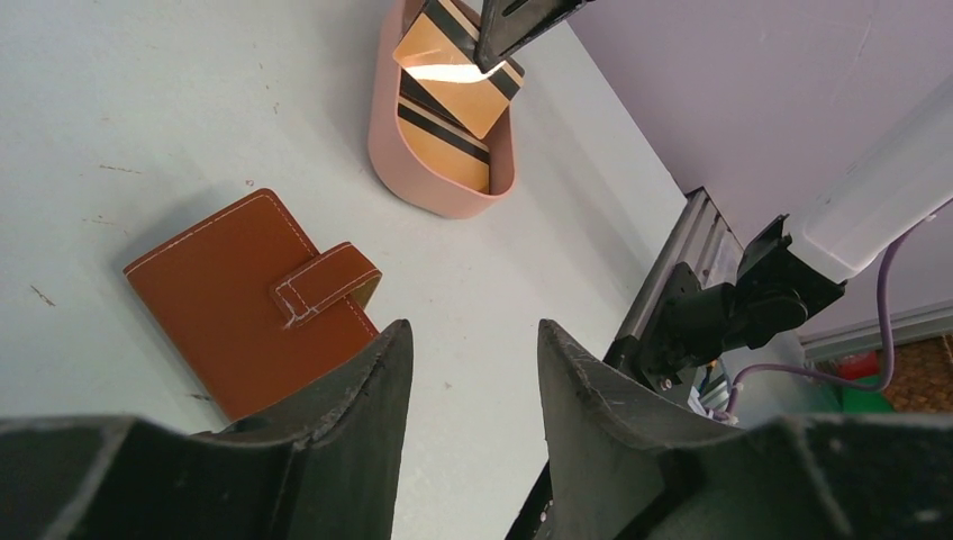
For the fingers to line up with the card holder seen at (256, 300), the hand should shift 3.7 inches left.
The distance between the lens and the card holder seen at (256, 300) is 8.3 inches.
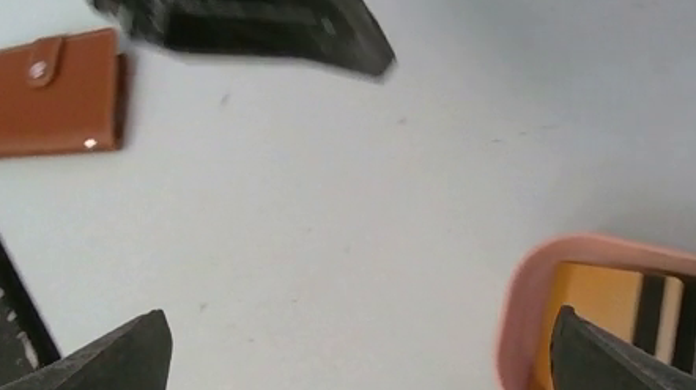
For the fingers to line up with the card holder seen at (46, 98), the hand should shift 8.0 inches left.
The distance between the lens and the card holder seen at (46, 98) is 17.2 inches.
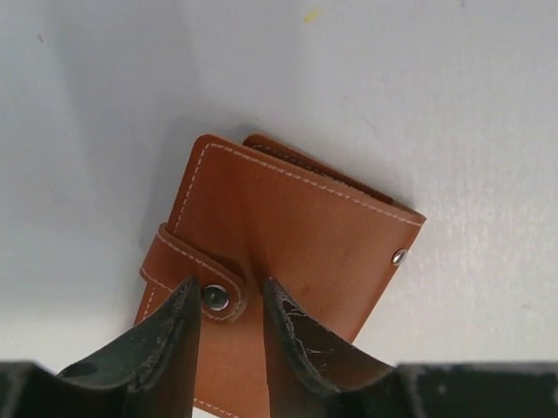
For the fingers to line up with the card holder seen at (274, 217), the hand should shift 0.6 inches right.
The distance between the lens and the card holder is 5.6 inches.
